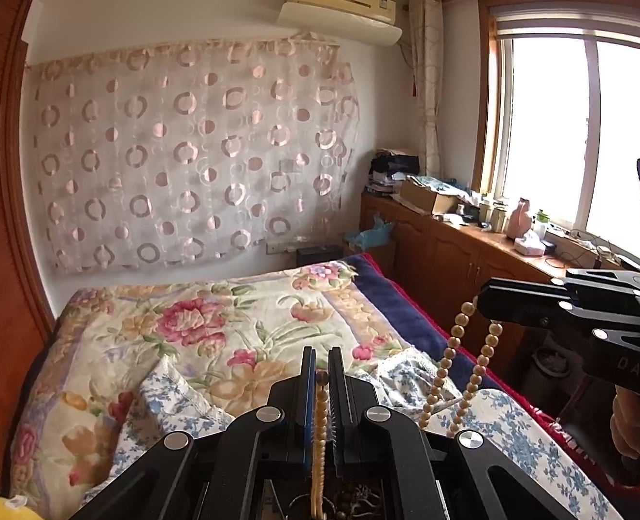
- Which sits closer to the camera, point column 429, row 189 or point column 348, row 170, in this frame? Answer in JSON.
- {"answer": "point column 429, row 189"}
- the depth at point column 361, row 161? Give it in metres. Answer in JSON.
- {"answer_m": 2.15}
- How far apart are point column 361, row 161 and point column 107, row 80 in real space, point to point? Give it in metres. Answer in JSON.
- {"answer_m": 1.88}
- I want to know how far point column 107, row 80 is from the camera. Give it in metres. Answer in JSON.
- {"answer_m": 1.22}
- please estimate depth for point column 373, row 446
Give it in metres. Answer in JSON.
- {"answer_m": 0.06}
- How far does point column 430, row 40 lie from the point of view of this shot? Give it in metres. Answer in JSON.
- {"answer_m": 1.57}
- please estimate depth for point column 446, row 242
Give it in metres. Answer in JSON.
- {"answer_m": 1.56}
